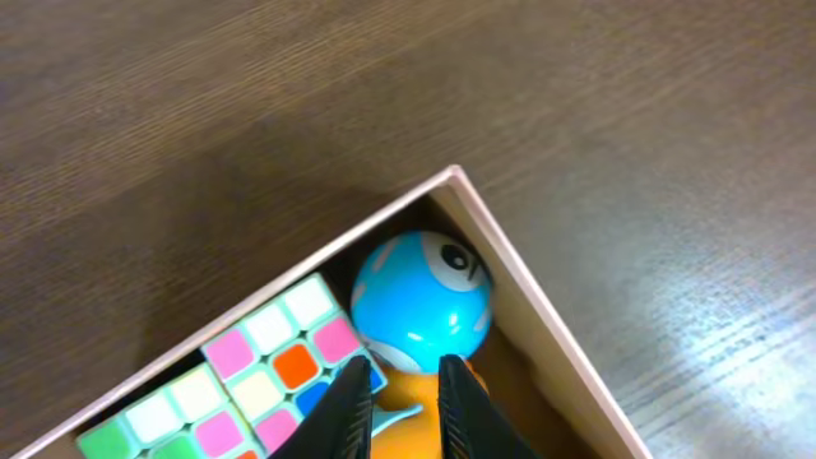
Which item needs only a narrow doorway for the arm to carry it through, the blue ball located at (421, 297) or the painted black-and-white eye located at (454, 265)?
Options: the blue ball | the painted black-and-white eye
the painted black-and-white eye

Is this statement true or false: the painted black-and-white eye located at (454, 265) is smaller than the blue ball located at (421, 297) in real life?
Options: true | false
true

